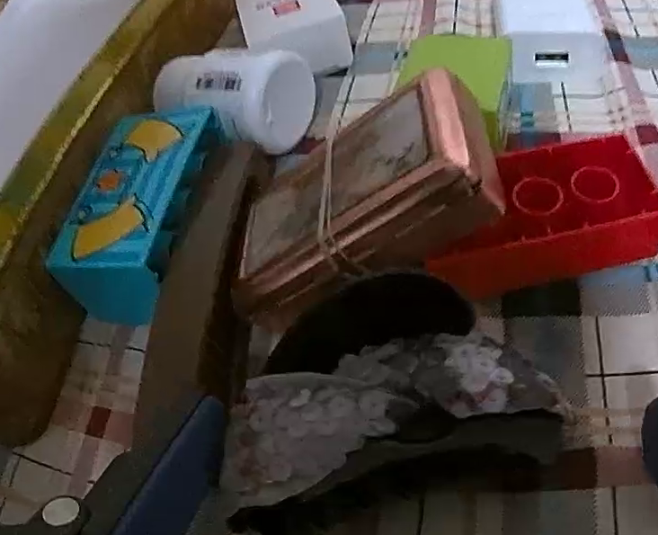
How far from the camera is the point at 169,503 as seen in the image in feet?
0.284

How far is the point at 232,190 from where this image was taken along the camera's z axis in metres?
0.156

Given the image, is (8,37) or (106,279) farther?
(8,37)

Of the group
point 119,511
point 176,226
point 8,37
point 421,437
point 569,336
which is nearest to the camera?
point 119,511

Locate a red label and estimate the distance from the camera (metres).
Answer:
(287,4), 0.212 metres

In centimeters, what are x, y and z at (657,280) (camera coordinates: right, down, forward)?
(8.6, 0.4, 12.8)

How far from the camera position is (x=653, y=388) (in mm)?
111

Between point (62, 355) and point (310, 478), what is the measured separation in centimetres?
10.2

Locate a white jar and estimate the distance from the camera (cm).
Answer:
[238, 93], 16.9 cm

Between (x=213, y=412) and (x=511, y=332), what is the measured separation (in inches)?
2.95

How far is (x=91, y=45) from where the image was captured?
276mm

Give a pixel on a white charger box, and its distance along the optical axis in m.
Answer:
(548, 31), 0.169 m

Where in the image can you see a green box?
[458,72]

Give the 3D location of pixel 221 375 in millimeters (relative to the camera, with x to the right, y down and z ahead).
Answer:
(-27, 26, 133)

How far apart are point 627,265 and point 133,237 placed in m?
0.134

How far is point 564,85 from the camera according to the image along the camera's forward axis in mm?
181

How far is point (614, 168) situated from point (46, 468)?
0.182 meters

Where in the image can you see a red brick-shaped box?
[562,207]

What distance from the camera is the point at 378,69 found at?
21.1cm

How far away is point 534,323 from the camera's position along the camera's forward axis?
5.20 inches

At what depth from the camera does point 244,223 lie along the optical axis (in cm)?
15.5
